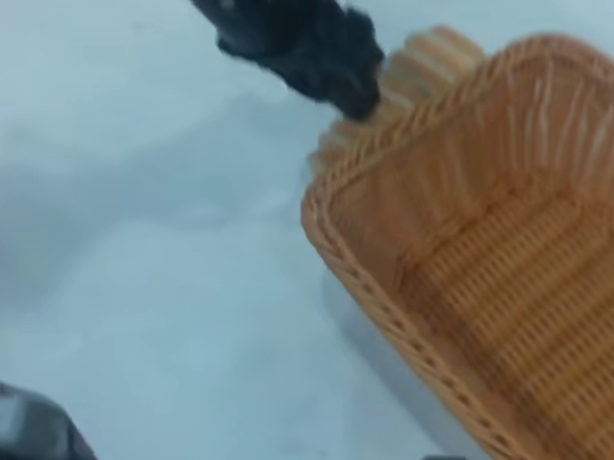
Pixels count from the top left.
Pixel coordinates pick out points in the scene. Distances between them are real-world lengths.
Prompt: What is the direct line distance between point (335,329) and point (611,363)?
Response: 15.8 cm

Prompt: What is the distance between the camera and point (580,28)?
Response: 67.1 cm

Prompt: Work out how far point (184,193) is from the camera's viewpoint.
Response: 64.6 cm

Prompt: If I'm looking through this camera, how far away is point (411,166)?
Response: 53.5 cm

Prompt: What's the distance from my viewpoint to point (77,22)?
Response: 75.1 cm

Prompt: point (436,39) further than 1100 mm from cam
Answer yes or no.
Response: no

